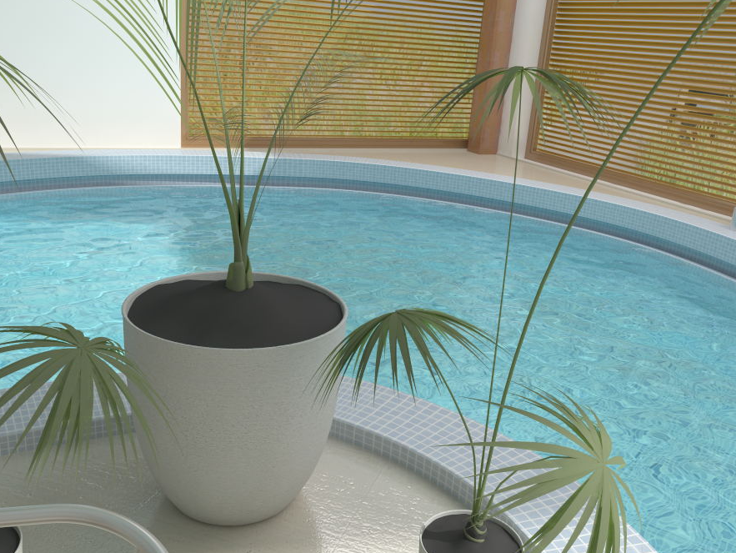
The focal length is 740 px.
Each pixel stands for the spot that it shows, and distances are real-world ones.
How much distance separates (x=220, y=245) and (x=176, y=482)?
13.1 ft

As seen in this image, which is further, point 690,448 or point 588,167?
point 588,167

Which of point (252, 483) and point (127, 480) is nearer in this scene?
point (252, 483)

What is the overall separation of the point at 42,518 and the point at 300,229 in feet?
18.4

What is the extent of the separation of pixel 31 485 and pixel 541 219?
20.4ft

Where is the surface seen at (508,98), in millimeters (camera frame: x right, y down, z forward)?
(1890, -2407, 9995)

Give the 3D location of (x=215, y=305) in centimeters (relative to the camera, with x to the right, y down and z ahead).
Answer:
(-43, 8, 209)

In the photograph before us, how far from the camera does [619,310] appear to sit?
5182 mm

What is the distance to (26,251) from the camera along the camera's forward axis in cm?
545

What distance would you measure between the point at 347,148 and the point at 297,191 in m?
1.83

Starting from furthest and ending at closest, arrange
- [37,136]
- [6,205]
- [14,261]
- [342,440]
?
[37,136] > [6,205] > [14,261] > [342,440]

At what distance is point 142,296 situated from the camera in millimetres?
2267

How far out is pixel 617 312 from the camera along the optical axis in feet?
16.9

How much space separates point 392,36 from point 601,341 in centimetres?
652

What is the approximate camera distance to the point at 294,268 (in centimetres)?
555

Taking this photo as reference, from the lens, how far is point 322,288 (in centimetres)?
242

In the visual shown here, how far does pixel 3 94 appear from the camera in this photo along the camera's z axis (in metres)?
7.68

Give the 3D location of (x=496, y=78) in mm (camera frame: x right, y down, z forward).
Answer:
(1719, -2644, 9917)

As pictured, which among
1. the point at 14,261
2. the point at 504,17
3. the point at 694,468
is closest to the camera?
the point at 694,468

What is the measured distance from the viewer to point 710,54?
7712mm

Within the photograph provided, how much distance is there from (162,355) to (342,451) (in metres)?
0.96

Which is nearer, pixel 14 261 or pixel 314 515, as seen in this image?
pixel 314 515

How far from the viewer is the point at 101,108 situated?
815cm
